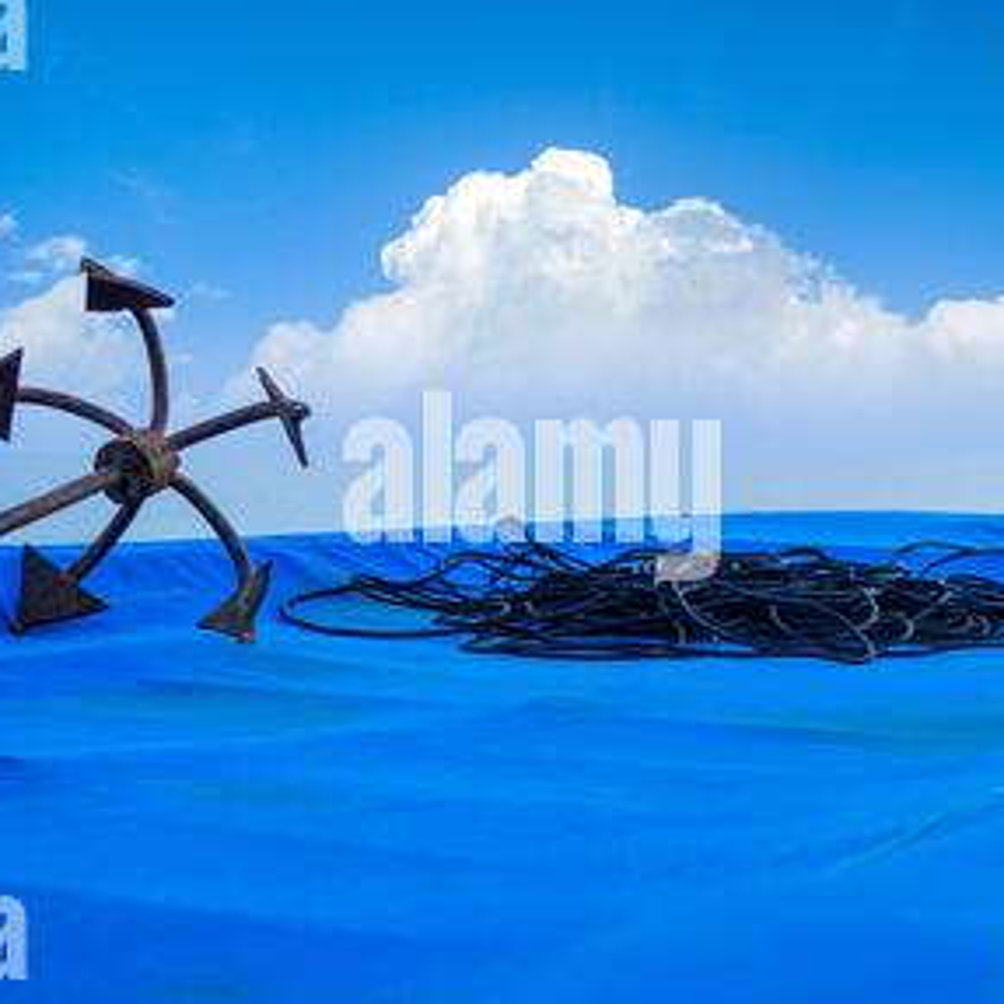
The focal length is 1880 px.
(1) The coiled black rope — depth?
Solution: Approximately 2.20m.
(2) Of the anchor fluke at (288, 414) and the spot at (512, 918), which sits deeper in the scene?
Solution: That would be the anchor fluke at (288, 414).
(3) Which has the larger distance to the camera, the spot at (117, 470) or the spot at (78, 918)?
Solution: The spot at (117, 470) sits farther back.
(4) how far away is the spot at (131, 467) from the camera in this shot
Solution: Its depth is about 2.15m.
